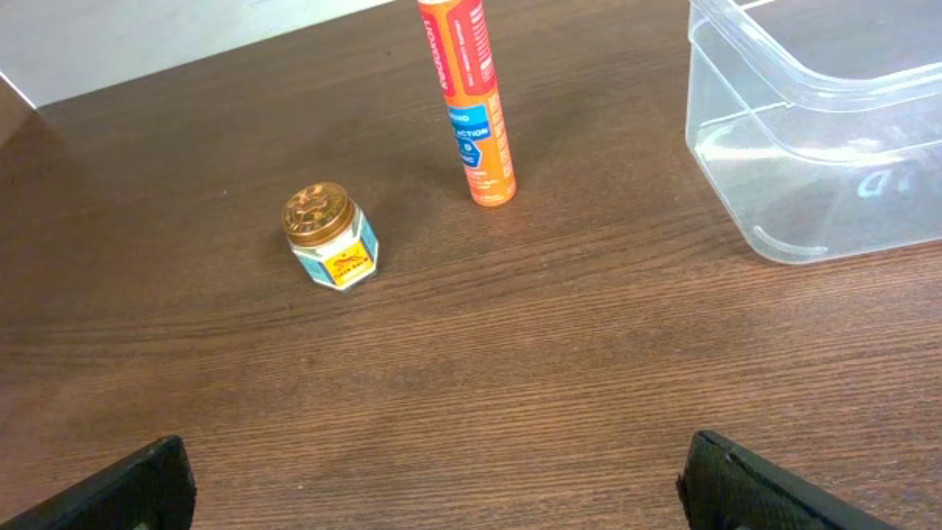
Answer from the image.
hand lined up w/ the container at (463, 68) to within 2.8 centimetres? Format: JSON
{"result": false}

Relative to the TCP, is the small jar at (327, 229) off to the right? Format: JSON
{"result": false}

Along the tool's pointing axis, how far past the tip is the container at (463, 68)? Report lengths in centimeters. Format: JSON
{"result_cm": 18.9}

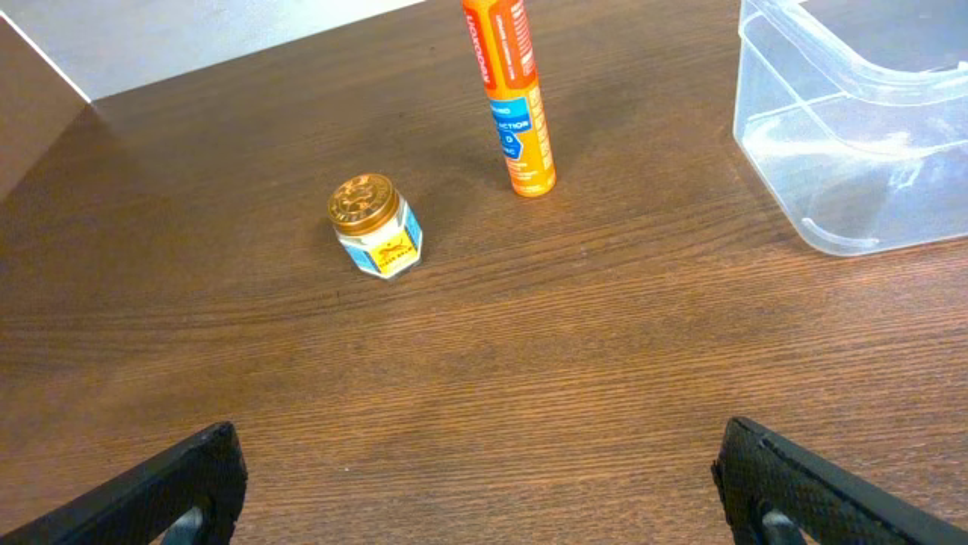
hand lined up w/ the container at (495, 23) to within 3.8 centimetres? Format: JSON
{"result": false}

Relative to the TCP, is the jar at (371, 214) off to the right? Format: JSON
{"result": false}

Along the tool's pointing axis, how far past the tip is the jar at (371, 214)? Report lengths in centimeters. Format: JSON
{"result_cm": 17.8}

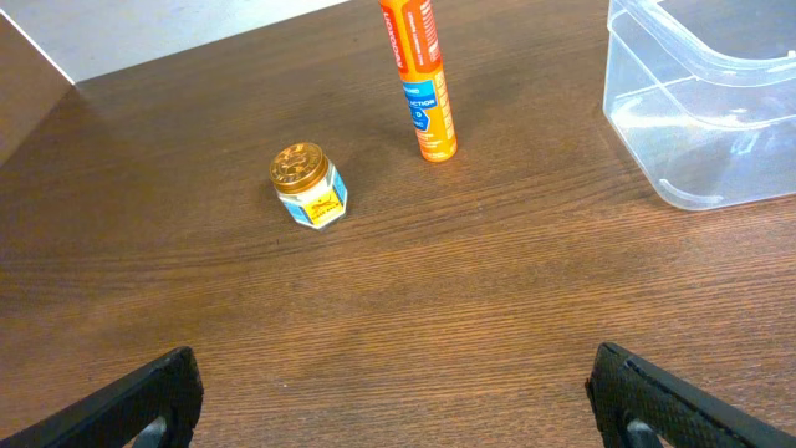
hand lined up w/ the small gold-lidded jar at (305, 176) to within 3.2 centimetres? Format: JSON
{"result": false}

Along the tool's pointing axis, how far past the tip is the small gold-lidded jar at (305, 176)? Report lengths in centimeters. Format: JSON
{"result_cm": 17.8}

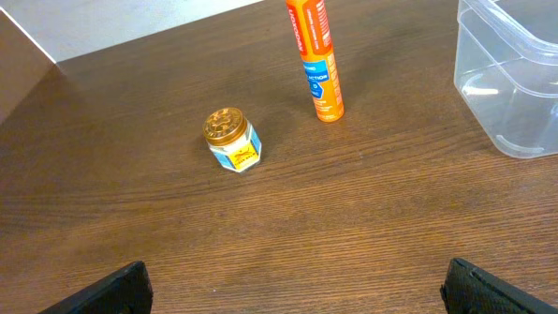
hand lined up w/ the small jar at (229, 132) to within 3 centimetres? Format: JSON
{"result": false}

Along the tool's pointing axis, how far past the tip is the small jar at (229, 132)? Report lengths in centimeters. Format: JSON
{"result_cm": 17.8}

